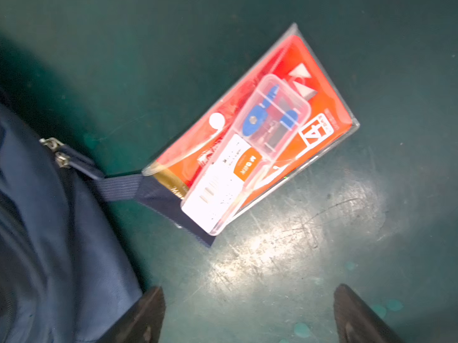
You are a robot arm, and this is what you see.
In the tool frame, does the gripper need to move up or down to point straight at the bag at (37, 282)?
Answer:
Down.
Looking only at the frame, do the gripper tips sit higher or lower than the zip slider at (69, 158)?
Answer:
Lower.
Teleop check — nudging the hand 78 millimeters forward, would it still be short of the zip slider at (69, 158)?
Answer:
Yes.
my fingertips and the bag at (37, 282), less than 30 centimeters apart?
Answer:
Yes.
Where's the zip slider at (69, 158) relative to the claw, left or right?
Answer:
Left.
